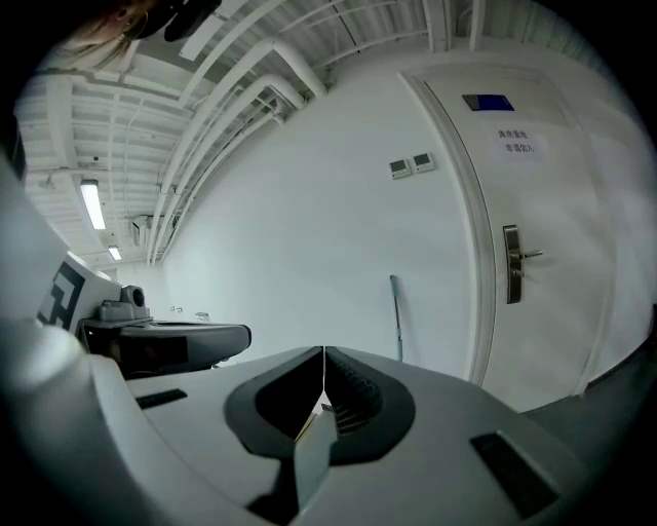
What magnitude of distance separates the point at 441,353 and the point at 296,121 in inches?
65.39

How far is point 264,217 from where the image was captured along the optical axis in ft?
3.38

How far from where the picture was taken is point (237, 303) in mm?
1291

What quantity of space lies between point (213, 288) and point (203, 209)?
3.156 feet

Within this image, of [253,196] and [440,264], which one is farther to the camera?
[253,196]

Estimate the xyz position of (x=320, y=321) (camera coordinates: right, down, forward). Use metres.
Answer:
(-0.046, 0.334, 0.892)

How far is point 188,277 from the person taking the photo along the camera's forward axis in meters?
2.00

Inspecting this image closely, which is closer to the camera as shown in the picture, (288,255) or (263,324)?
(288,255)

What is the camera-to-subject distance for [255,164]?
3.441 feet

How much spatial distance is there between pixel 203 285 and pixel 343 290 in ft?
6.17

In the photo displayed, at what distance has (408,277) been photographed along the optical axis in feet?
2.17

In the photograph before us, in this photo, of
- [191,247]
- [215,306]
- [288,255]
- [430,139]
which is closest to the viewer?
[430,139]

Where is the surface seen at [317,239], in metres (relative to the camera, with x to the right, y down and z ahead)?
(-0.060, -0.139, 0.850)

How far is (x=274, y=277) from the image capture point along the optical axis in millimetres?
1028

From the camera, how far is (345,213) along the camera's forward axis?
0.77m

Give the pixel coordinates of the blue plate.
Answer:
[487, 103]

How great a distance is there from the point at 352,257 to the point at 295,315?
54.4 cm

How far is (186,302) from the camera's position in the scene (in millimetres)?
2226
